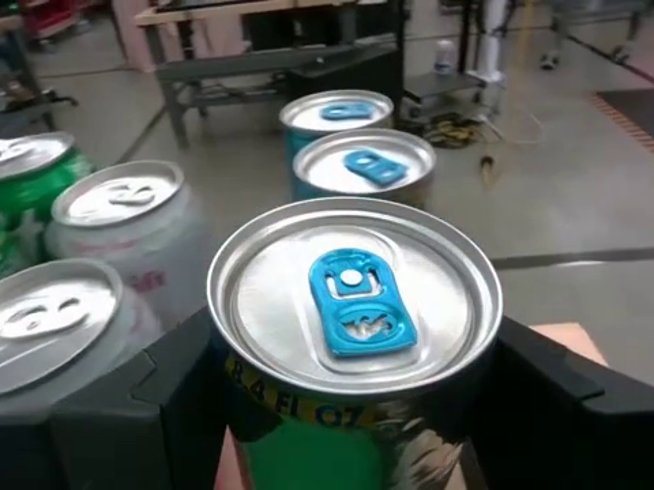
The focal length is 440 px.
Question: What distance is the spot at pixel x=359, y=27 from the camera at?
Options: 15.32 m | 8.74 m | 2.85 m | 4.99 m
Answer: 2.85 m

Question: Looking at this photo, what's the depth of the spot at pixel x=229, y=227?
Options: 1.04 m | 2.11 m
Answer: 2.11 m

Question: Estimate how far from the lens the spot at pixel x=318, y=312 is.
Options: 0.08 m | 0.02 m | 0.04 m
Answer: 0.08 m

